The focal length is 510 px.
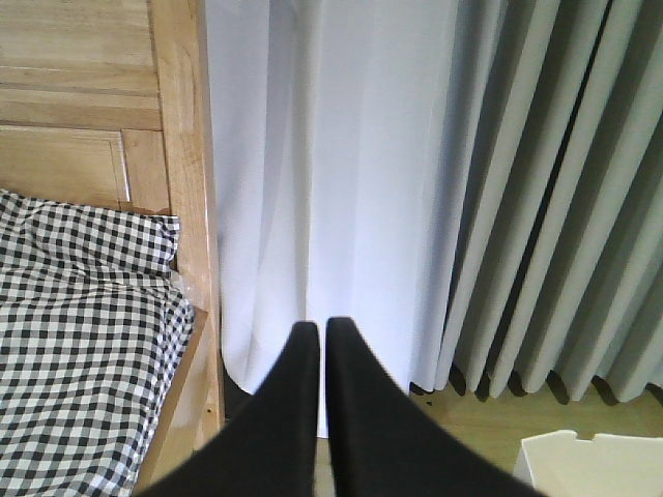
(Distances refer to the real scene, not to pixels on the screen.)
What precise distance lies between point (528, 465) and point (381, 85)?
604mm

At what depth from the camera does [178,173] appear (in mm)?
827

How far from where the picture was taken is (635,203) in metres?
1.11

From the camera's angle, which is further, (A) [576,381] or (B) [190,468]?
(A) [576,381]

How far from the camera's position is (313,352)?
0.326 feet

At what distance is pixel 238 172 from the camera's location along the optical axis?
95.7cm

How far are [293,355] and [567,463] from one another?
719mm

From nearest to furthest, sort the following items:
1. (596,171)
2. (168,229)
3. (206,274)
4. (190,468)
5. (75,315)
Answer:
(190,468) < (75,315) < (168,229) < (206,274) < (596,171)

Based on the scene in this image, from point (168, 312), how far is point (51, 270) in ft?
0.60

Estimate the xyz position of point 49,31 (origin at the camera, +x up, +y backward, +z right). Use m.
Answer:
(0.278, -0.735, -0.387)

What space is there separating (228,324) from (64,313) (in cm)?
37.8

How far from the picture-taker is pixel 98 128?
0.80 m

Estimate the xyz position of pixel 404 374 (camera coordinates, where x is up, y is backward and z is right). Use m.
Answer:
(-0.312, -1.086, 0.175)

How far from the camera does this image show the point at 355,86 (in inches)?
34.33

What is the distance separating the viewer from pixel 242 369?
1.03 metres

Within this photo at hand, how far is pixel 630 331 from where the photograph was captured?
50.49 inches

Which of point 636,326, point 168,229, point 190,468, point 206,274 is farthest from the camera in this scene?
point 636,326

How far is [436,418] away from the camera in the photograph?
4.241 ft

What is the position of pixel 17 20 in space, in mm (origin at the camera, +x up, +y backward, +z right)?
(292, -729, -430)

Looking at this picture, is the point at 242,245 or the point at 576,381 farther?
the point at 576,381

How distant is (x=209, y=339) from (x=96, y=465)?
430 mm

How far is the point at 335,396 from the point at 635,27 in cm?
109.1

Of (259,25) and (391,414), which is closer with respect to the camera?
(391,414)
